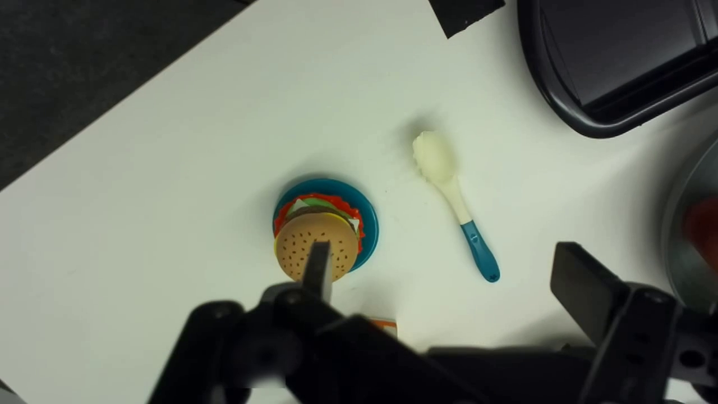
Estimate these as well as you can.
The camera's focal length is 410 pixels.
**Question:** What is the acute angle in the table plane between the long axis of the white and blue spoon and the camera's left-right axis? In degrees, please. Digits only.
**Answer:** 60

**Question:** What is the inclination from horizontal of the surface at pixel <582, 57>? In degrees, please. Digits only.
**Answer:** 3

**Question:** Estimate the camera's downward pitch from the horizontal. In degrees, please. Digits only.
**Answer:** 70

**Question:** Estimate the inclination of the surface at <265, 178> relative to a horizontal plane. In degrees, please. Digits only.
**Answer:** 0

